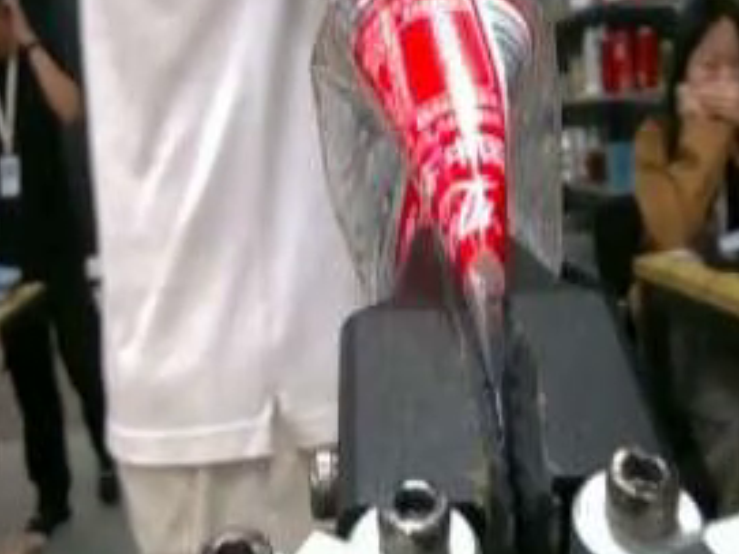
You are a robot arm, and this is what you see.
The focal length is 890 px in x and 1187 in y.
> what depth is the spot at (309, 342) at
about 33.8 inches
> farther from camera: the spot at (661, 252) than the spot at (238, 162)? Reply YES or NO.
YES
> distance camera the spot at (713, 91)
about 81.9 inches
> How far into the scene is the spot at (121, 334), counting from the camera?
about 34.7 inches
> Determine whether the spot at (219, 55) is located at a distance greater than 20 inches from the camera. Reply YES or NO.
YES
> How far is the spot at (661, 252) from the spot at (219, 55)?
about 58.3 inches
